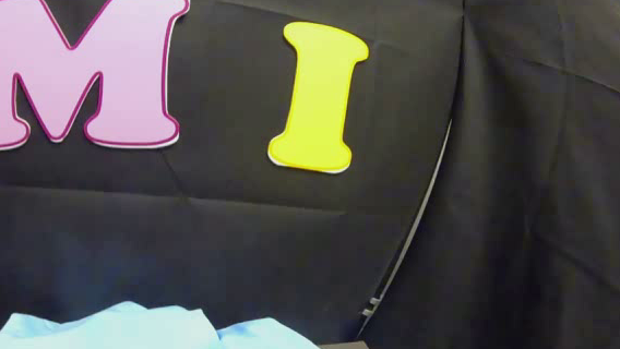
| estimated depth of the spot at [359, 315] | 805 mm |
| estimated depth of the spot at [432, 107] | 711 mm |
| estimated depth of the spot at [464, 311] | 653 mm |
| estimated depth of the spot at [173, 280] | 579 mm |
